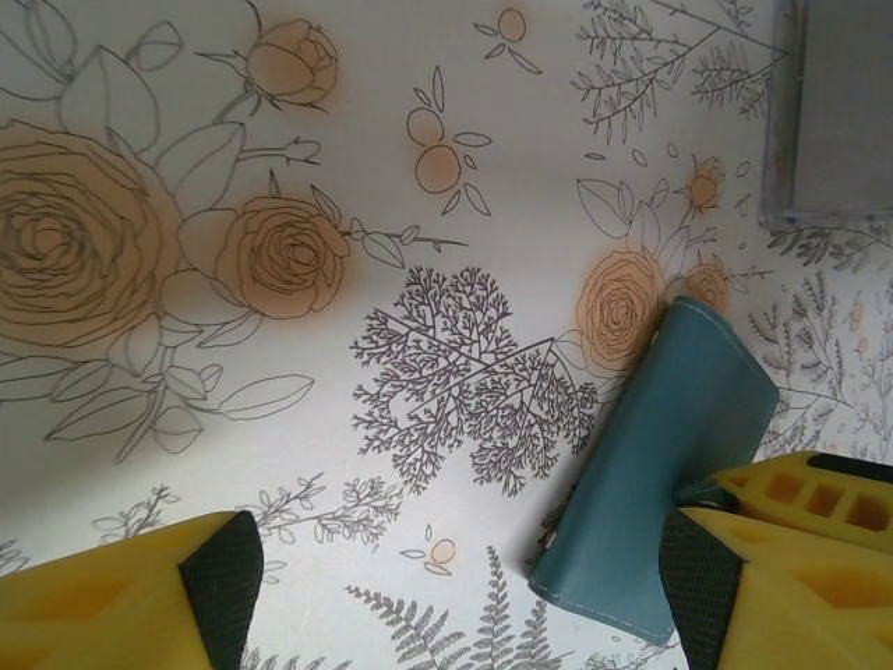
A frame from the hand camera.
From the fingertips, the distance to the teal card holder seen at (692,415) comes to 4.7 in.
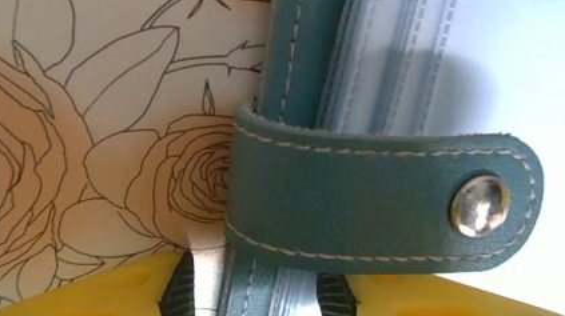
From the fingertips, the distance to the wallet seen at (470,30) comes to 2.2 in.
